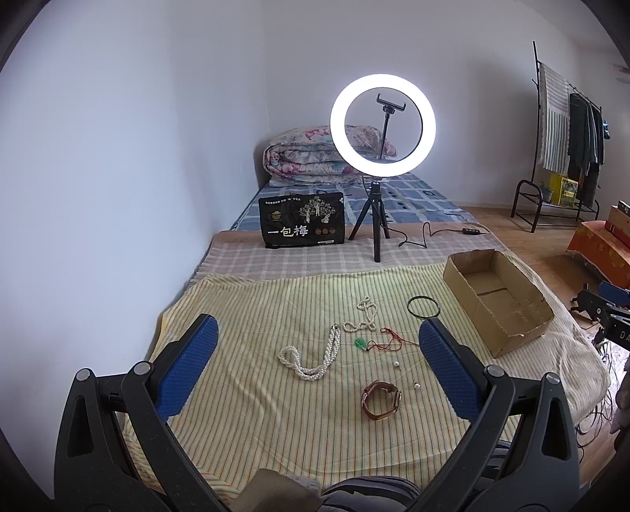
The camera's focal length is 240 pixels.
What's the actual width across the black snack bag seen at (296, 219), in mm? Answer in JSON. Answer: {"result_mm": 143}
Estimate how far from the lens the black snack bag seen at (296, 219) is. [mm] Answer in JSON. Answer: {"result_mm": 660}
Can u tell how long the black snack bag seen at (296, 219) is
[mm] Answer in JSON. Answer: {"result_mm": 233}
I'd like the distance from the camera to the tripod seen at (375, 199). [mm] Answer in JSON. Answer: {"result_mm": 607}
